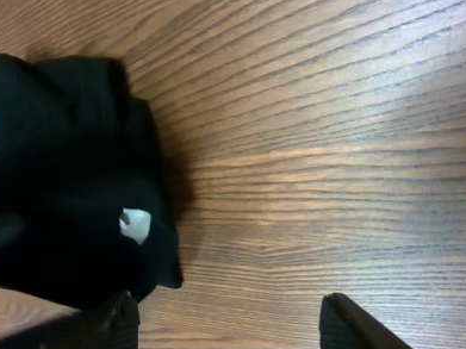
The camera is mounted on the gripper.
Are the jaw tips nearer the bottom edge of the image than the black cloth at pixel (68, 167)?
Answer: Yes
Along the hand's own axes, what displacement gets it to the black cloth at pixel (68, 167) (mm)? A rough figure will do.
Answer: 122 millimeters left / 48 millimeters down / 194 millimeters forward
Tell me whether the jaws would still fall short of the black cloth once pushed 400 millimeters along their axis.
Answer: No
